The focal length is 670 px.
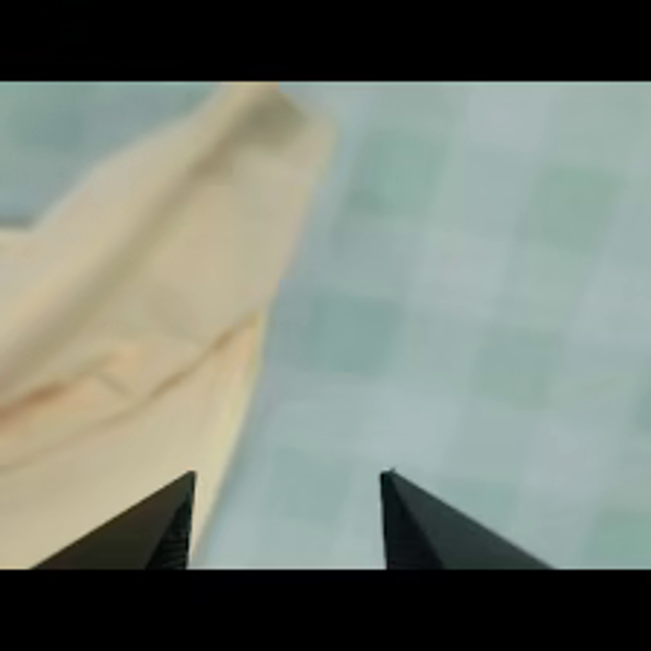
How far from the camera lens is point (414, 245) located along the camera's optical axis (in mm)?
316

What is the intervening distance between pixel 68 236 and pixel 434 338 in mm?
180

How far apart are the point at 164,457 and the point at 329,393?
0.088 m

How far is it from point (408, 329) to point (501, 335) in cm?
4.6

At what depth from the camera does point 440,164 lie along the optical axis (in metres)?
0.310

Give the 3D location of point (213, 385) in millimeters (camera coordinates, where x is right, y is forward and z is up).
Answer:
(-34, 326, -11)

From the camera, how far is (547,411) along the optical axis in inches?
13.10

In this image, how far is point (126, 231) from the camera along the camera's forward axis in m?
0.307

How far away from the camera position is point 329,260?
0.316 meters

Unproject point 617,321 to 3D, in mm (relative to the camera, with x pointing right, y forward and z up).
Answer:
(162, 323, 20)

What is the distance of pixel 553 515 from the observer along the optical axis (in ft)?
1.133

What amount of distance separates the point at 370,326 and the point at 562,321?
0.093 meters

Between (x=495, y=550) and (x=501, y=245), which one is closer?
(x=495, y=550)

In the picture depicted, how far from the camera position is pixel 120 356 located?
322mm

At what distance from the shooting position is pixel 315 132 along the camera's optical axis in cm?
30.5

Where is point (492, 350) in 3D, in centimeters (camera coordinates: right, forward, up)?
(10.3, 32.5, 0.6)

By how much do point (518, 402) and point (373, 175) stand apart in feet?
0.435

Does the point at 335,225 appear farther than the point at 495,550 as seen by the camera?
Yes

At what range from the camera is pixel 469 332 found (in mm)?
323

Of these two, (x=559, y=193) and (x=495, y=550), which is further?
(x=559, y=193)

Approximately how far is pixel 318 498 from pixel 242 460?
43mm
